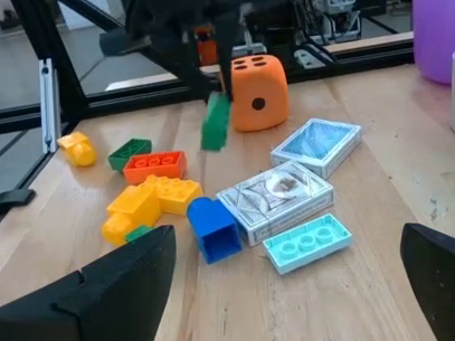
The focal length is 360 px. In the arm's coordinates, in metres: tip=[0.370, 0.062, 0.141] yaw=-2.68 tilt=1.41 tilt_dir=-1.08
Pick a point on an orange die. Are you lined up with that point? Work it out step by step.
Orange die: at (258, 94)
Where the gripper would land, going straight down: below the image
Error right in the image ≈ -0.016 m
Error up in the image ≈ 0.350 m
Image right, in the arm's axes = (cos(yaw), sin(yaw)) = (cos(-2.68), sin(-2.68)) = (-0.895, -0.445)
Image up, in the arm's axes = (-sin(yaw), cos(yaw)) = (0.445, -0.895)
Move = error right * image right + error up * image up = -0.016 * (-0.895, -0.445) + 0.350 * (0.445, -0.895) = (0.170, -0.306) m
New position = tip + move = (0.370, 0.062) + (0.170, -0.306) = (0.540, -0.244) m
Distance to move = sqrt(0.170^2 + (-0.306)^2) = 0.350 m
Lined up (within 0.02 m)? 0.350 >= 0.02, so no
